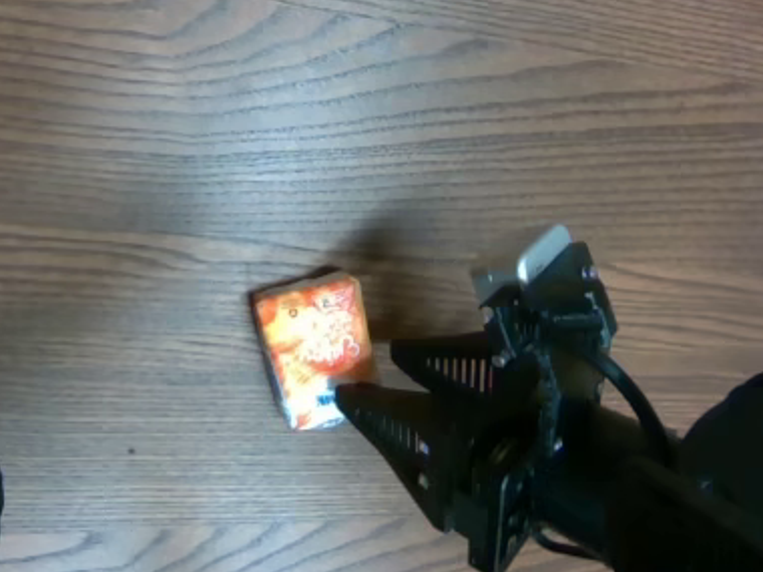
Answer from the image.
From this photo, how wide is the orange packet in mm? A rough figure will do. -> 51 millimeters.
